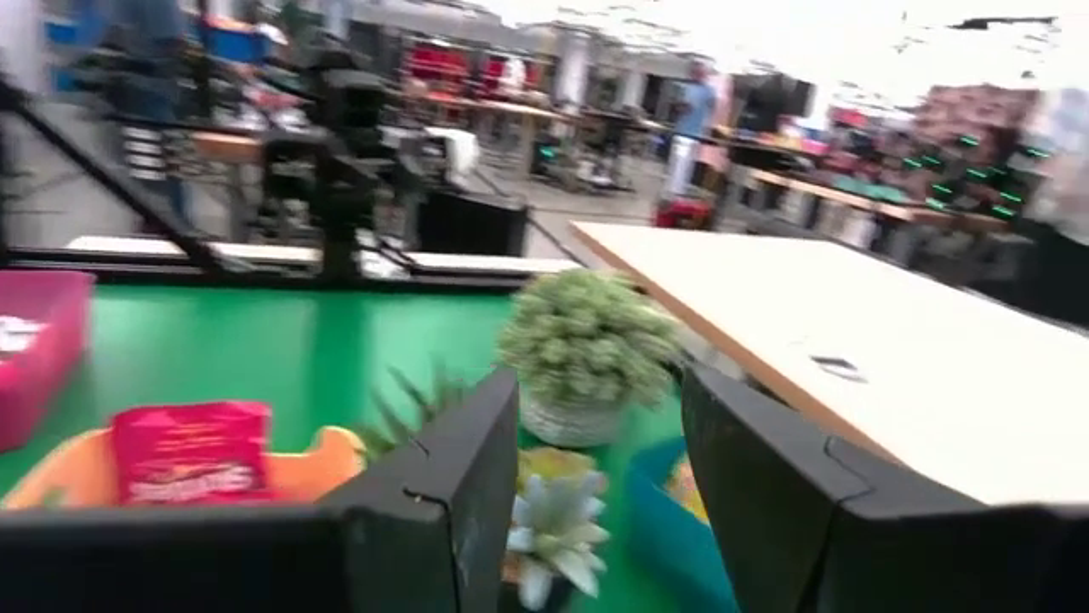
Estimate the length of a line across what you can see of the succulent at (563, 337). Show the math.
Real span ≈ 14.4 cm
Opposite edges: (499, 337), (676, 337)
Span in pixels = 676 - 499 = 177 px
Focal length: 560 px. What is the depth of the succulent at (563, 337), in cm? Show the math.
Distance = focal length * real span / span in pixels = 560 * 14.4 / 177 = 45.6 cm
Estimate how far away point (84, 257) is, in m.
0.660
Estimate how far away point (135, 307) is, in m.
0.593
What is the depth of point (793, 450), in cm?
6.9
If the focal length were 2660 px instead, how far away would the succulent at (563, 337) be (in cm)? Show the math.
Distance = focal length * real span / span in pixels = 2660 * 14.4 / 177 = 216.4 cm
